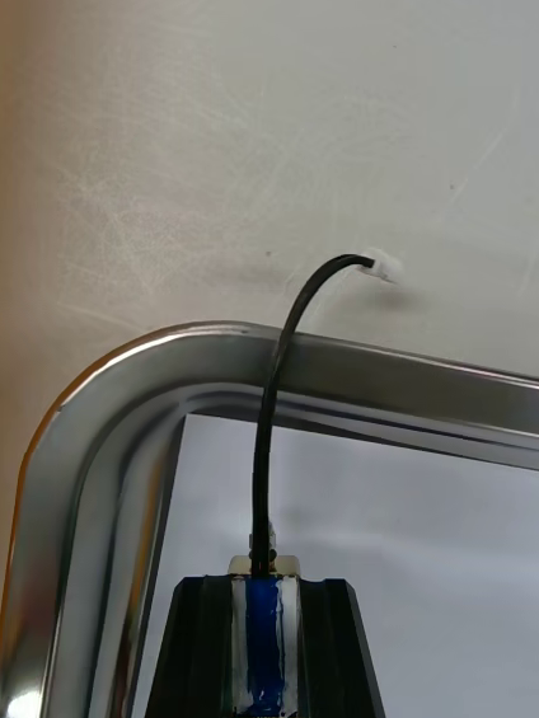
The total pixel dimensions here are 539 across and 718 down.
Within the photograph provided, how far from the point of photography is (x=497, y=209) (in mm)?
127

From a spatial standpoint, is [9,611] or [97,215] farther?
[97,215]

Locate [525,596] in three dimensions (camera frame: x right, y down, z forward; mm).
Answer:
(70, 65, 135)

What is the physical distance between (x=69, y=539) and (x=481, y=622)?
0.110m

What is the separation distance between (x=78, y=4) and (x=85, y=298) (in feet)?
0.230

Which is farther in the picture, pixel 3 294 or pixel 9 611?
pixel 3 294

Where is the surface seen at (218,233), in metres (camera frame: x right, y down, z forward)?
(-0.013, -0.031, 0.124)

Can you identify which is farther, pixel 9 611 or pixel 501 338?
pixel 501 338

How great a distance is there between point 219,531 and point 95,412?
2.04 inches

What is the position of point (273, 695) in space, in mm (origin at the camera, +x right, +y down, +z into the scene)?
(1, 62, 91)

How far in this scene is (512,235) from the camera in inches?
5.04

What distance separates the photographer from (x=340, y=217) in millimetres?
125

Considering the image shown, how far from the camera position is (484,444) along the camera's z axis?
129 millimetres

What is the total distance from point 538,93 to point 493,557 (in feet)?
0.398

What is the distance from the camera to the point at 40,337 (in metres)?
0.124

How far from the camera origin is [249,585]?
9.6 centimetres

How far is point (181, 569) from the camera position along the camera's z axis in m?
0.128

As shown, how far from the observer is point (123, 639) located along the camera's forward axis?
126 millimetres

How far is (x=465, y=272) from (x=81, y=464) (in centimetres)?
10.2

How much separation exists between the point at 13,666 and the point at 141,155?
11.5 cm

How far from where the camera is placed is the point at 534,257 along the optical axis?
0.129 metres
